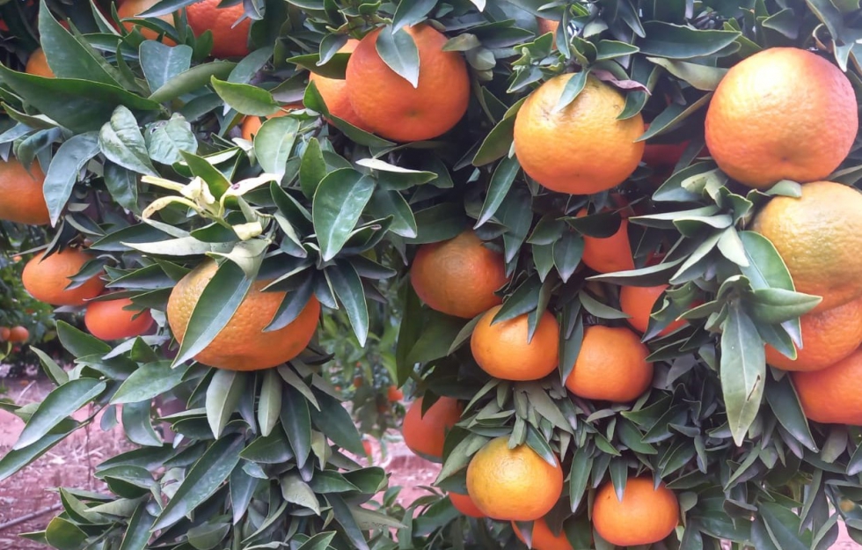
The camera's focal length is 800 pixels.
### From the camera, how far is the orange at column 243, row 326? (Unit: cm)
39.6 centimeters

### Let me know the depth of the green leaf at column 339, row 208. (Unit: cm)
39.8 centimeters

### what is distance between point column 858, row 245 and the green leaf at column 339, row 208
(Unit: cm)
23.7 centimeters

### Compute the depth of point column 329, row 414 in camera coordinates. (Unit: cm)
46.9 centimeters

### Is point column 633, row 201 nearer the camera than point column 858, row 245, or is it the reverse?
point column 858, row 245

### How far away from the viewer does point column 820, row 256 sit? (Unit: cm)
35.0 centimeters

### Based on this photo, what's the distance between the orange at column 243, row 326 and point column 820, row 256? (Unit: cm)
26.9 centimeters

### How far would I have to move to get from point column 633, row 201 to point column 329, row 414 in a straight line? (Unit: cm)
21.3 centimeters

